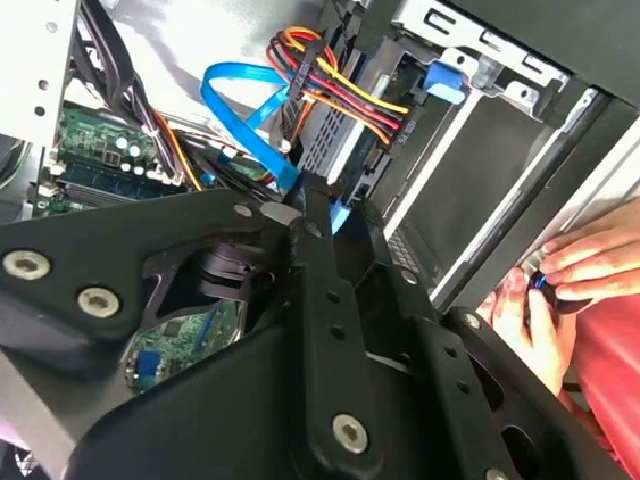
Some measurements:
- Between the point at (0,380) and the point at (474,241), which is further from where the shot was taken?
- the point at (474,241)
- Report the depth value at the point at (210,241).
- ~3.8 inches
- distance camera the point at (74,51)
- ~7.9 inches
